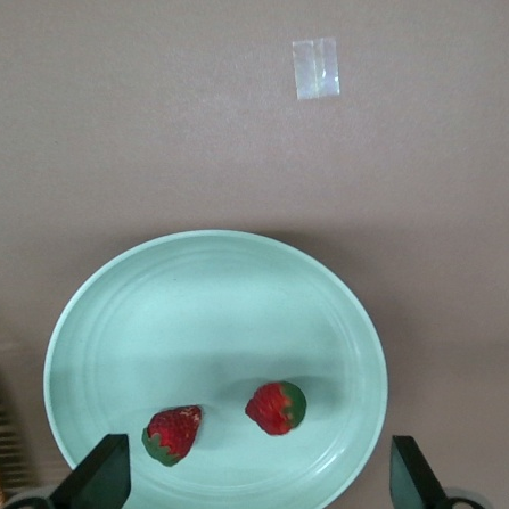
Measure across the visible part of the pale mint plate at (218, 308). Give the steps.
True size: about 19.3 cm
Opposite edges: (97, 272), (337, 496)
Size in the image = sqrt((337 - 97)^2 + (496 - 272)^2) = 328 px
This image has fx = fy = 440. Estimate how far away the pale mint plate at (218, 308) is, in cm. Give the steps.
Distance = focal length * true size / size in the image = 440 * 19.3 / 328 = 25.9 cm
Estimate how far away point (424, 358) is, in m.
0.280
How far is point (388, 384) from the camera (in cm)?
28.3
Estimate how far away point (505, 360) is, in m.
0.282
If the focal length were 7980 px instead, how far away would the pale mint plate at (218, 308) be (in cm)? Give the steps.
Distance = focal length * true size / size in the image = 7980 * 19.3 / 328 = 469.6 cm
